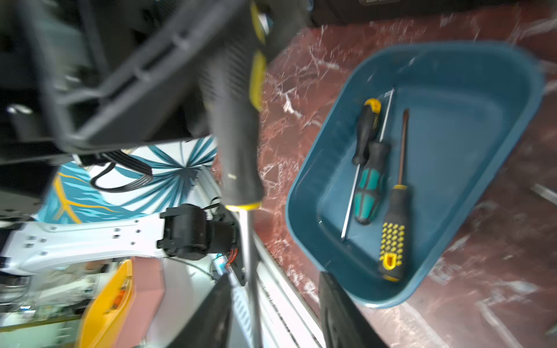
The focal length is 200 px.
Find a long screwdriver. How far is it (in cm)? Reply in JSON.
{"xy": [393, 259], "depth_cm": 20.2}
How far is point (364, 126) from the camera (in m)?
0.263
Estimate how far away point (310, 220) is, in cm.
28.9
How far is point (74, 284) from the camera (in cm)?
91.4
